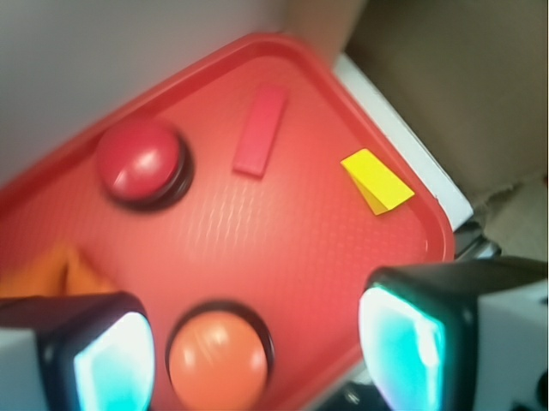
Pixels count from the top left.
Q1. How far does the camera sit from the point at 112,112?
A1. Around 27.3 centimeters.

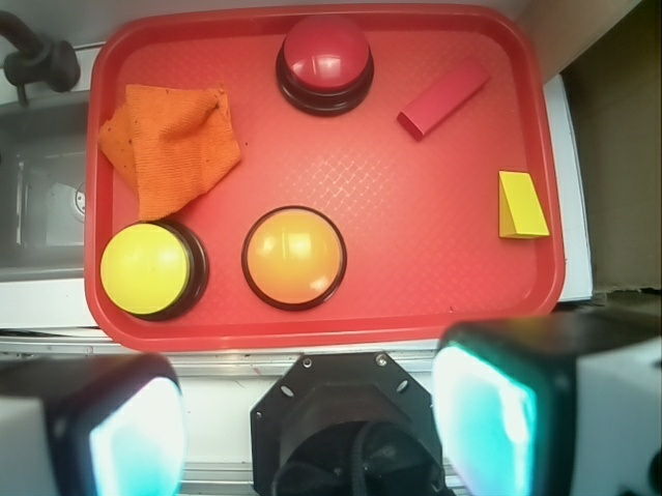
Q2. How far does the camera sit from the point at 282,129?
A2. Around 32.5 centimeters.

